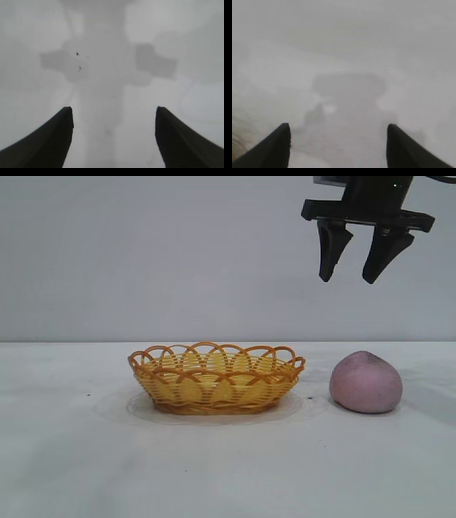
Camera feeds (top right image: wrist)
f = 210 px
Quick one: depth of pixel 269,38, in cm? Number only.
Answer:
29.0
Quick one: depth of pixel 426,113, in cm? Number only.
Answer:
26.9
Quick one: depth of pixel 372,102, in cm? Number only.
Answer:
27.3
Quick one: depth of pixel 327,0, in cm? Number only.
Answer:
29.5
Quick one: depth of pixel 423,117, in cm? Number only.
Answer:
26.8
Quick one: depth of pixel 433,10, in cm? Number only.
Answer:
28.8
